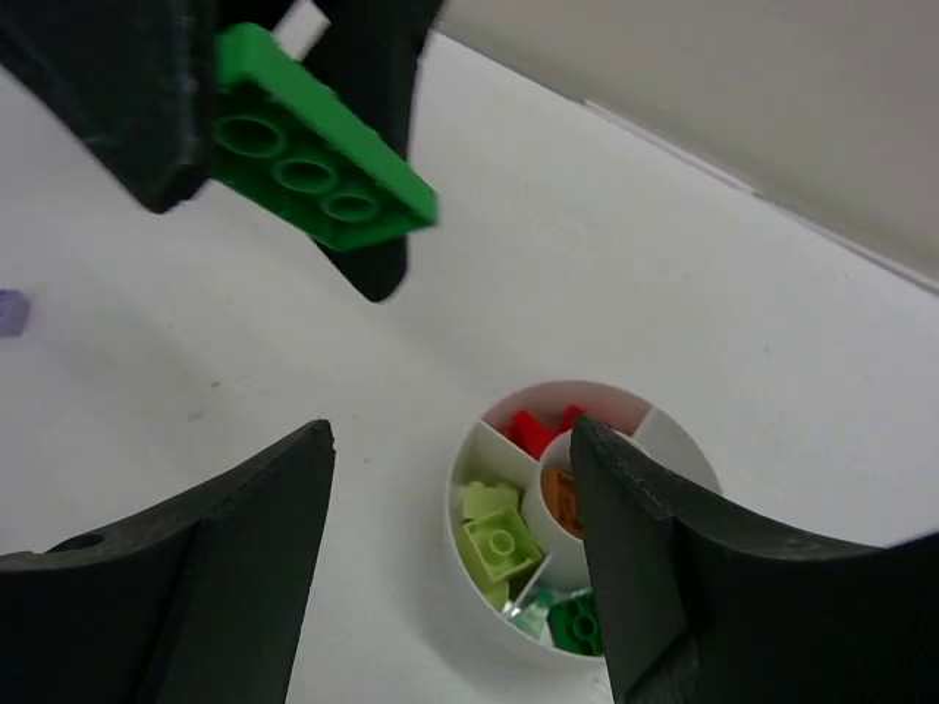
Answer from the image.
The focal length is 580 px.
Question: How far the fingers are from the square lilac brick (millimetres)?
Answer: 444mm.

Question: Report the distance the green lego at (x=295, y=150) lies ahead of the fingertips along the gripper's heading. Use millimetres.
Answer: 25mm.

Question: From the wrist camera, does the green lego at (x=295, y=150) show up left or right of the gripper?
Answer: Left.

